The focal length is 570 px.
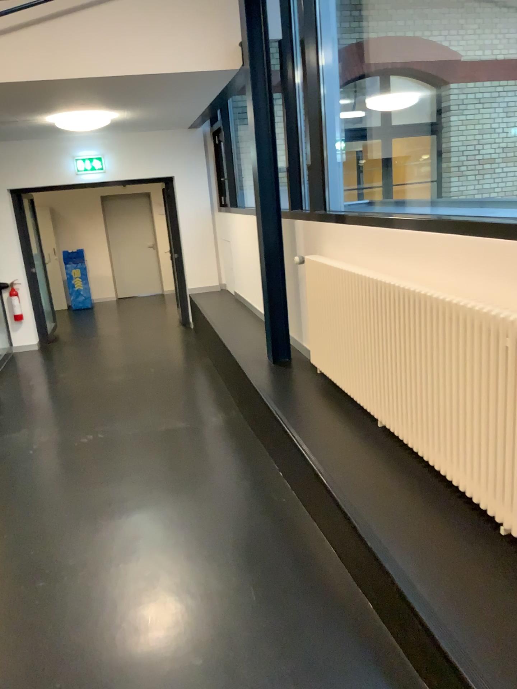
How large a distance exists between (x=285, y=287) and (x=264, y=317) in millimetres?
291

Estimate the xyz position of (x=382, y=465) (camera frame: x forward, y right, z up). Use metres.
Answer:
(2.65, 0.58, -0.59)

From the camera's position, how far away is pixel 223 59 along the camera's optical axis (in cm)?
407

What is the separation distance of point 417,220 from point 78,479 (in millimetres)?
2603

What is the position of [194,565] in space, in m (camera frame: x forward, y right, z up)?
(2.58, -0.29, -1.03)

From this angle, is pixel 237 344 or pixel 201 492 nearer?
pixel 201 492

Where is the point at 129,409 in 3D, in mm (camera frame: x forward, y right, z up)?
(4977, -1109, -625)

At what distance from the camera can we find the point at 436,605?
5.79 feet

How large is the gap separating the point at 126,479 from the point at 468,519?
2.17 m

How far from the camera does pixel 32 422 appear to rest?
486cm

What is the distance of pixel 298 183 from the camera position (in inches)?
157

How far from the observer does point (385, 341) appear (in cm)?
271

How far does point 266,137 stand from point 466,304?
2.56 metres

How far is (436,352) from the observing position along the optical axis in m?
2.24

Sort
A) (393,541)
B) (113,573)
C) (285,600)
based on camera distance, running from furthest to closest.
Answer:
(113,573) → (285,600) → (393,541)

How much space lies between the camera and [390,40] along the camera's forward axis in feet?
14.1

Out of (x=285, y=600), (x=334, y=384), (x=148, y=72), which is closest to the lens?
(x=285, y=600)

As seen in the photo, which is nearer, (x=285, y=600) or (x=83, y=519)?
(x=285, y=600)

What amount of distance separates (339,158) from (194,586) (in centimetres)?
289

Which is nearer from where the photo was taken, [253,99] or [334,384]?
[334,384]

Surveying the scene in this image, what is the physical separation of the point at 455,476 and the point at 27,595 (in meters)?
1.87

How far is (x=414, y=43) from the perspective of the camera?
4340 mm

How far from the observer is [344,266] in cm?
315
